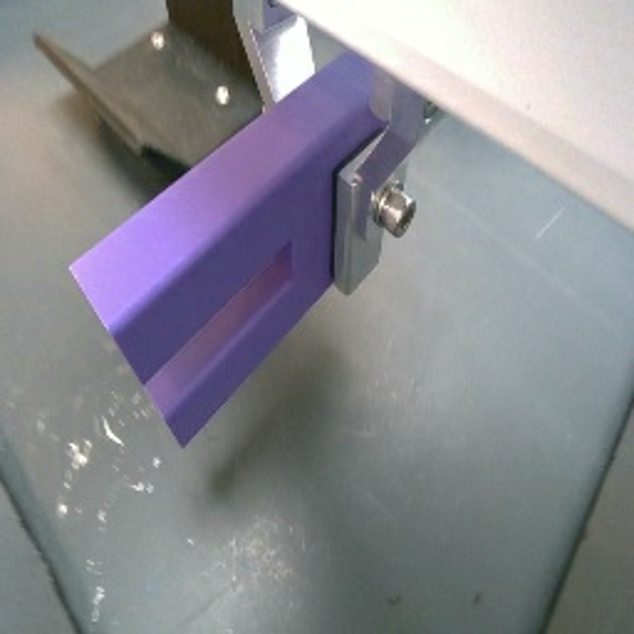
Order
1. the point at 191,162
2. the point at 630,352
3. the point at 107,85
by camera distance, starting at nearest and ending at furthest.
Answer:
the point at 630,352, the point at 191,162, the point at 107,85

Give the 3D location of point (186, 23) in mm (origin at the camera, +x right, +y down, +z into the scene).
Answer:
(-95, -171, 297)

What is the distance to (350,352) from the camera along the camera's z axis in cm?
19.9

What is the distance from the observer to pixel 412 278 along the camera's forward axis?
0.22m

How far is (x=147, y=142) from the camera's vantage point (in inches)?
8.31

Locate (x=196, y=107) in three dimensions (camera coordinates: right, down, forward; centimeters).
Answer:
(-7.8, -10.9, 26.6)

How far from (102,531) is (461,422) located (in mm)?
165

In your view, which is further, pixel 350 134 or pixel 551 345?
pixel 551 345

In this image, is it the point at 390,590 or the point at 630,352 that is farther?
the point at 630,352

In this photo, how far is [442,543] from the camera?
6.39 inches

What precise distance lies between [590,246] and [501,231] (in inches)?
2.07

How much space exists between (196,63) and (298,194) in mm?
231

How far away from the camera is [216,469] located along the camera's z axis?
174 millimetres

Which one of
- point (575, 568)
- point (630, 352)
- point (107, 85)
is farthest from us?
point (107, 85)

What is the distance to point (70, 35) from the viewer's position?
31.4 cm

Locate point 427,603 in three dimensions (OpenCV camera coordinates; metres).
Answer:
(0.047, 0.086, 0.153)

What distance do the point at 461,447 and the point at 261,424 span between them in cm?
9.4

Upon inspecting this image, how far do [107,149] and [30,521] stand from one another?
7.03 inches

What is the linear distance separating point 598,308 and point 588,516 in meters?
0.09

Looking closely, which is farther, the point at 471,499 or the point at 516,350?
the point at 516,350

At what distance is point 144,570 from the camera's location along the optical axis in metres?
0.16

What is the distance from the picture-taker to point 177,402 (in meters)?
0.11

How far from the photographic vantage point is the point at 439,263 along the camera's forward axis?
22.3 centimetres
